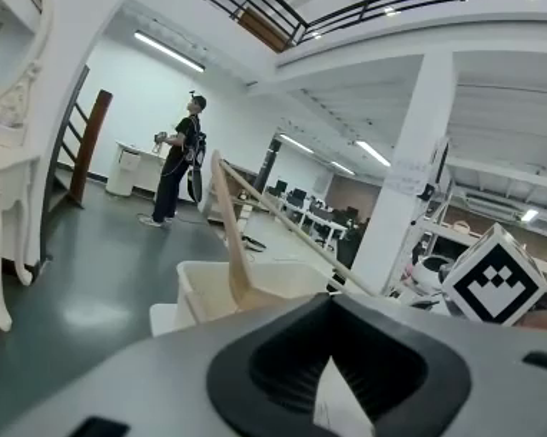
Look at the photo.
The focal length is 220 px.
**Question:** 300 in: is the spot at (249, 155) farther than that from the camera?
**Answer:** no

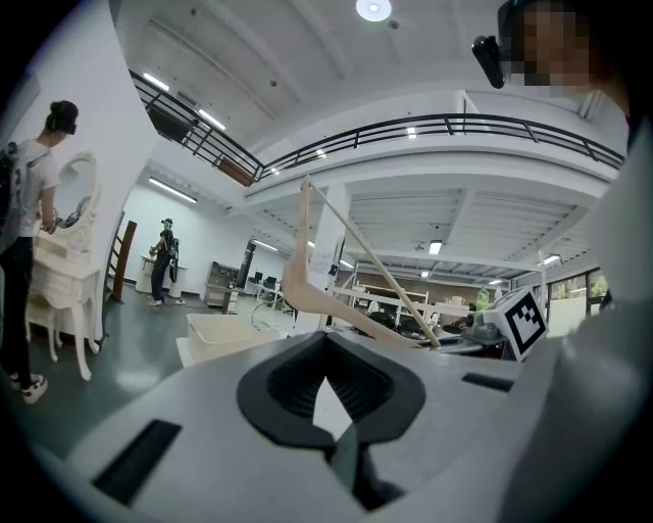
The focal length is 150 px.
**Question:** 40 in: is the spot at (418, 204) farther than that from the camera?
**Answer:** yes

